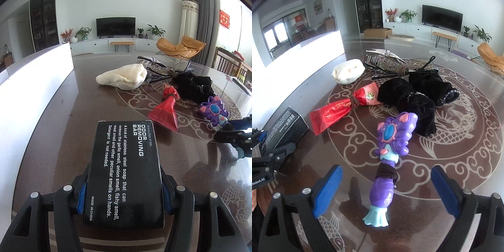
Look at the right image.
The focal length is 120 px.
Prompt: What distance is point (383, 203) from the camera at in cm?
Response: Around 9.1 cm

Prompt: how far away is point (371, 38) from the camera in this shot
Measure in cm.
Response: Around 231.6 cm

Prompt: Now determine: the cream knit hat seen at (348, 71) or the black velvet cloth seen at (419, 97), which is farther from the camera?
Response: The cream knit hat

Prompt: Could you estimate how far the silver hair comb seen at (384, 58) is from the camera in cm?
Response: Around 22.1 cm

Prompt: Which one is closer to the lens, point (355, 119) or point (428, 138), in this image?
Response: Point (428, 138)

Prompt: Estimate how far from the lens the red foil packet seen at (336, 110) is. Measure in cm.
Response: Around 16.7 cm

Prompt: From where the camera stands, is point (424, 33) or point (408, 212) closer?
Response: Point (408, 212)

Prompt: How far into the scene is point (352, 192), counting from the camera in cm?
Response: Around 12.1 cm

